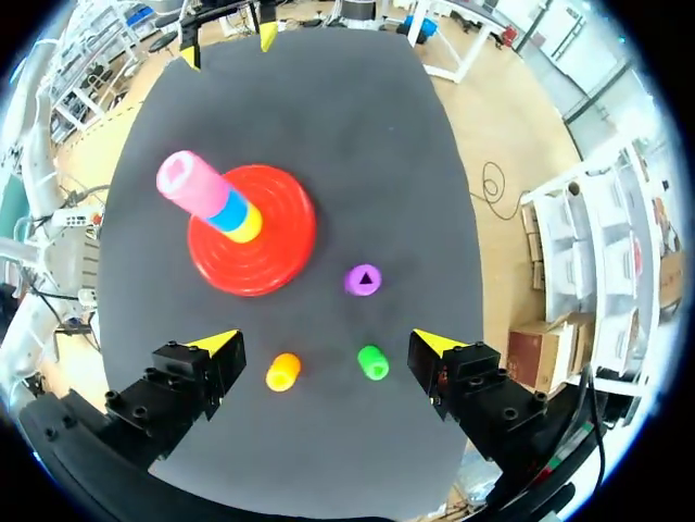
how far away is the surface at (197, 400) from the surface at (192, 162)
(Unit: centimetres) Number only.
14.2

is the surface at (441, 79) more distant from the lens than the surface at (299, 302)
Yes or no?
yes

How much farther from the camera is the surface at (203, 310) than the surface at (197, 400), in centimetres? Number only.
21.2

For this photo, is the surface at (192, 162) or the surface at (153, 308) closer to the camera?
surface at (192, 162)

